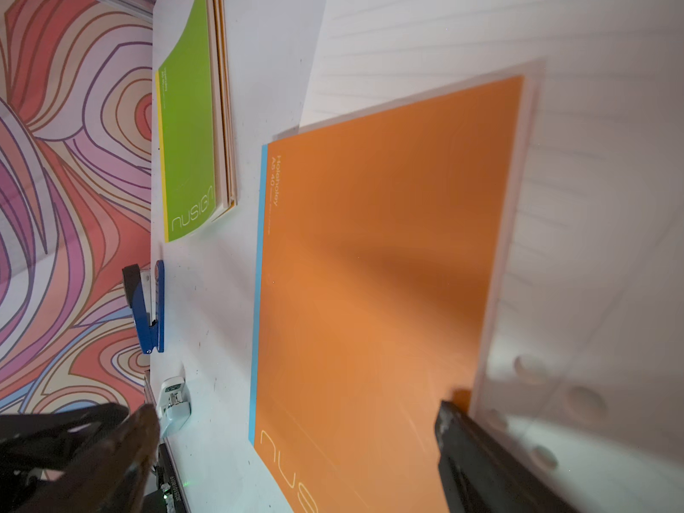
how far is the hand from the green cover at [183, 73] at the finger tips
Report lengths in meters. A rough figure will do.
0.35 meters

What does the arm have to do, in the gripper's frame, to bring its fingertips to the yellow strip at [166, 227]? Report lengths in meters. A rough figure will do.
left by 0.17 meters, down by 0.04 meters and forward by 0.27 meters

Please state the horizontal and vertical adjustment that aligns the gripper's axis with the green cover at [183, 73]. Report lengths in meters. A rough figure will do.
left by 0.13 meters and up by 0.11 meters

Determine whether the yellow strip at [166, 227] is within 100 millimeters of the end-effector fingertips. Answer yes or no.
no

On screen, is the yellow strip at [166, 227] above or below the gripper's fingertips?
above

